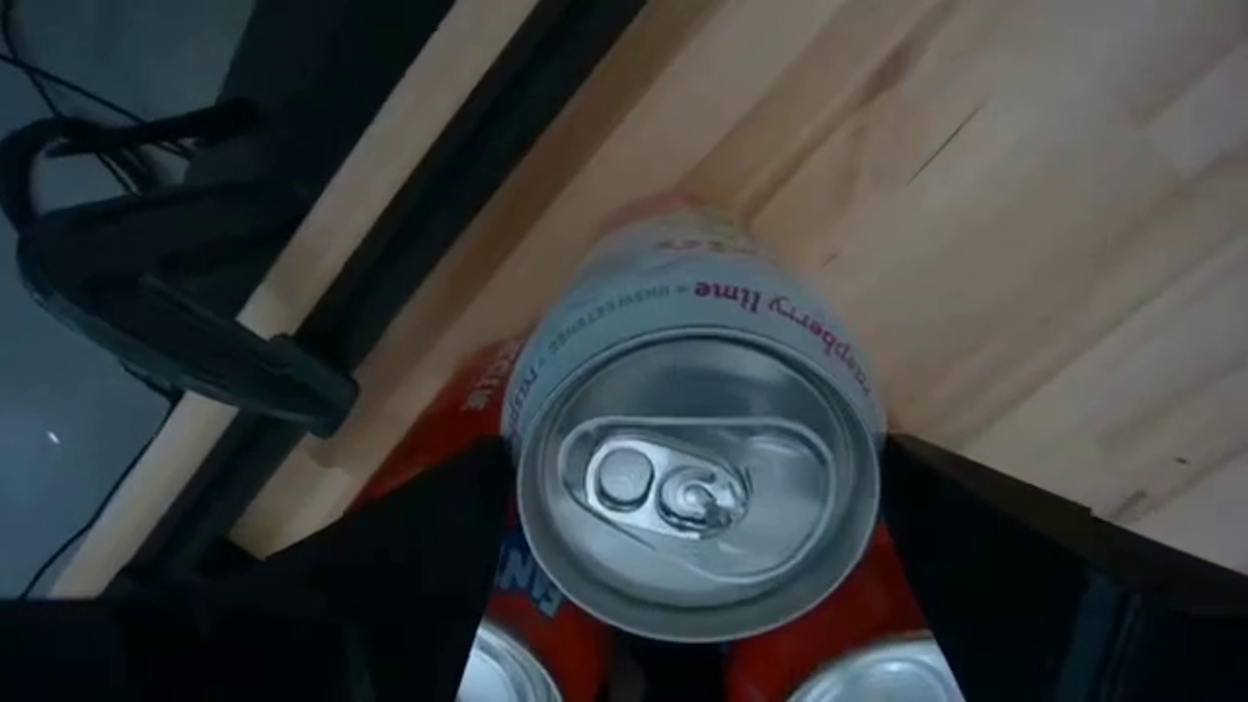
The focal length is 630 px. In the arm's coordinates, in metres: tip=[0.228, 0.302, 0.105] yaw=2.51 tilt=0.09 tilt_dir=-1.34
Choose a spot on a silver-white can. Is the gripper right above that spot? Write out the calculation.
Silver-white can: at (695, 416)
Where the gripper would land: (687, 467)
Offset right in the picture ≈ 0.000 m
Offset up in the picture ≈ 0.016 m
Picture right, in the arm's axes = (cos(yaw), sin(yaw)) = (cos(2.51), sin(2.51)) = (-0.807, 0.590)
Picture up, in the arm's axes = (-sin(yaw), cos(yaw)) = (-0.590, -0.807)
Move = offset right × picture right + offset up × picture up = 0.000 × (-0.807, 0.590) + 0.016 × (-0.590, -0.807) = (-0.009, -0.013) m
Target = tip + move = (0.228, 0.302) + (-0.009, -0.013) = (0.219, 0.289) m
Length of the move = √((-0.009)² + (-0.013)²) = 0.016 m
Lined up (within 0.02 m)? 0.016 < 0.02, so yes
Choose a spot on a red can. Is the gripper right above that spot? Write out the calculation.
Red can: at (539, 623)
Where the gripper would land: (687, 467)
Offset right in the picture ≈ -0.025 m
Offset up in the picture ≈ -0.025 m
Picture right, in the arm's axes = (cos(yaw), sin(yaw)) = (cos(2.51), sin(2.51)) = (-0.807, 0.590)
Picture up, in the arm's axes = (-sin(yaw), cos(yaw)) = (-0.590, -0.807)
Move = offset right × picture right + offset up × picture up = -0.025 × (-0.807, 0.590) + (-0.025) × (-0.590, -0.807) = (0.035, 0.005) m
Target = tip + move = (0.228, 0.302) + (0.035, 0.005) = (0.263, 0.307) m
Length of the move = √(0.035² + 0.005²) = 0.035 m
Lined up (within 0.02 m)? 0.035 ≥ 0.02, so no
